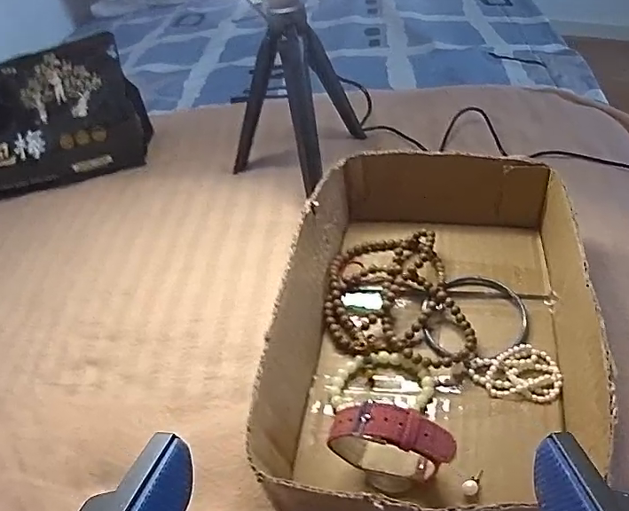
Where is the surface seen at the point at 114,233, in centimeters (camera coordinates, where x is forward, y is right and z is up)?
(49.1, -18.9, 2.2)

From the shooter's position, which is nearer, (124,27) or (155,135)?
(155,135)

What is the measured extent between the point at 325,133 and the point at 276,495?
1.334ft

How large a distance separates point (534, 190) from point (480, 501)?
9.32 inches

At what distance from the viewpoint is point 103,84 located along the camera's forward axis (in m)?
0.521

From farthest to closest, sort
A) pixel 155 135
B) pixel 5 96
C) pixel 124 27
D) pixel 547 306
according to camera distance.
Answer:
pixel 124 27 → pixel 155 135 → pixel 5 96 → pixel 547 306

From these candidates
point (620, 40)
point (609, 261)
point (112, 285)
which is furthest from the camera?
point (620, 40)

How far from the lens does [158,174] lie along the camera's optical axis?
55.5 centimetres

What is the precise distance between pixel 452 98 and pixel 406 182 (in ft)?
0.741

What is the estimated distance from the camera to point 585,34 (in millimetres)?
1526

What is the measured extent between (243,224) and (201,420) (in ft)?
0.629

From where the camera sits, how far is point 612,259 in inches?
15.21

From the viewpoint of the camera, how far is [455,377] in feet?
1.059

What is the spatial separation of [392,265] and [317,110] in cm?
28.6

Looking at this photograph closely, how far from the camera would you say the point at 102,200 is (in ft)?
1.758

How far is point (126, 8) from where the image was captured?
1112 mm

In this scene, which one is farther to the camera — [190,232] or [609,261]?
[190,232]

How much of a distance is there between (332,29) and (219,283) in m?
0.584

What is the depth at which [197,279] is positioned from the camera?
0.429m

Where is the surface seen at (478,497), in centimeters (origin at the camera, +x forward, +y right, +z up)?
(26.1, 8.6, -12.8)

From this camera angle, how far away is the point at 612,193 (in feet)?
1.458

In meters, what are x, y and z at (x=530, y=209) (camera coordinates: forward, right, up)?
(0.400, 0.166, 0.037)

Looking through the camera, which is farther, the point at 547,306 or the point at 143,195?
the point at 143,195
